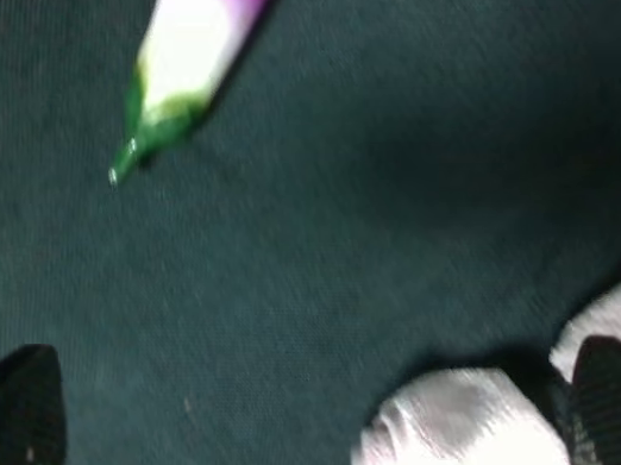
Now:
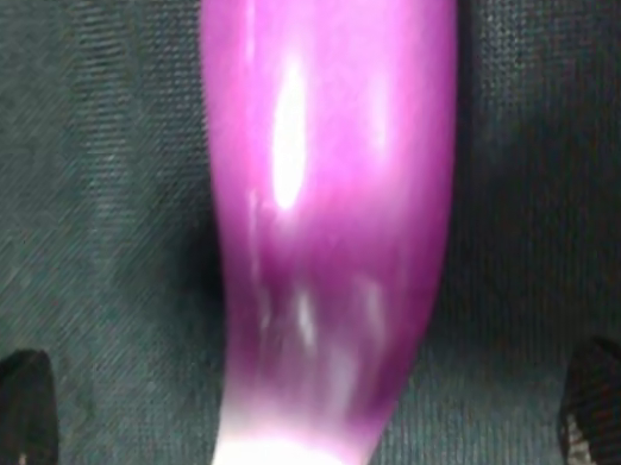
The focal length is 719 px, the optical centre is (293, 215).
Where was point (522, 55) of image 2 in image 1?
out of view
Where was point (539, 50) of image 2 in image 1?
out of view
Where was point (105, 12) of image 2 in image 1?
out of view
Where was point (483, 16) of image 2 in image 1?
out of view
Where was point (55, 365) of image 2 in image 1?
out of view
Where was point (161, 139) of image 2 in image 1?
out of view
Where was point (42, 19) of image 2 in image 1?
out of view
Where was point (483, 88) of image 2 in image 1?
out of view
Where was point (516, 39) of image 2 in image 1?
out of view
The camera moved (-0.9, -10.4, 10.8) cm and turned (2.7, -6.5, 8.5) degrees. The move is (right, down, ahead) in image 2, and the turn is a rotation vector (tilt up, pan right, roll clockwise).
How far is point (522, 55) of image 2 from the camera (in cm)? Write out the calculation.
Match in image 1: out of view, so can't triangulate
Estimated depth: about 16.5 cm
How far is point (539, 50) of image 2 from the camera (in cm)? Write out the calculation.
Match in image 1: out of view, so can't triangulate
Estimated depth: about 16.5 cm
